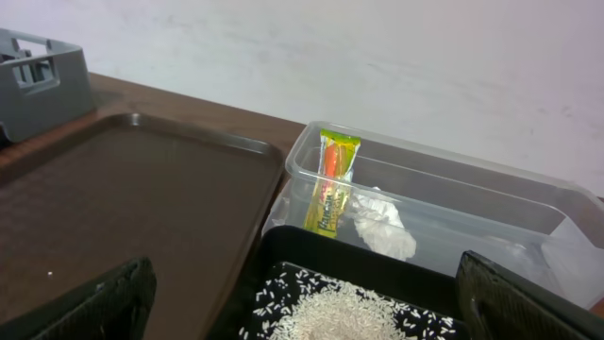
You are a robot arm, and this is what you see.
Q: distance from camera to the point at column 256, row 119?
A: 59.8 cm
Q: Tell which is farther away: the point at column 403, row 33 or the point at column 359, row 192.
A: the point at column 403, row 33
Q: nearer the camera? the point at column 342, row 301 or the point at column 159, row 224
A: the point at column 342, row 301
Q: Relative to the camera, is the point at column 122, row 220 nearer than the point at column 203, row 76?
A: yes
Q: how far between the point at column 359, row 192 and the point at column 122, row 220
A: 25.0 cm
